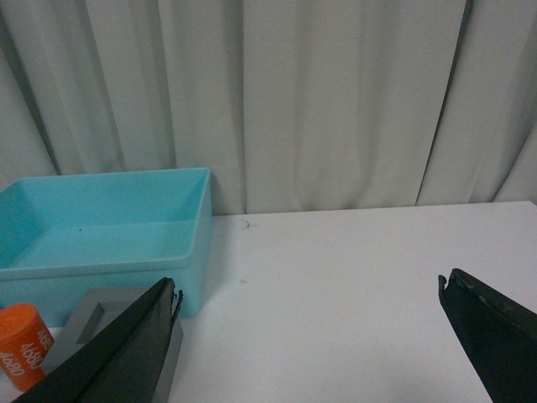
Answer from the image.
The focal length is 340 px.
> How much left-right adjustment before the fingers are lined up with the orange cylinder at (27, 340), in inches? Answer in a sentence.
Laterally, the orange cylinder at (27, 340) lies away from the gripper tips by 9.3 in left.
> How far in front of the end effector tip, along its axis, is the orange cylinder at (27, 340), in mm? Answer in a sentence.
Along where the gripper points, the separation between its tips and the orange cylinder at (27, 340) is 130 mm.
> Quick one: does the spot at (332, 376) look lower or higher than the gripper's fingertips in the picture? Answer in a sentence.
In the picture, the spot at (332, 376) appears lower than the gripper's fingertips.
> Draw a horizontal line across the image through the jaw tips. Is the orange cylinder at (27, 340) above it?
No.
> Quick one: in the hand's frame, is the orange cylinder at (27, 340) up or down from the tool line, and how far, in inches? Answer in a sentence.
For the arm to point straight at the orange cylinder at (27, 340), its up/down shift in the tool frame is 7.7 in down.
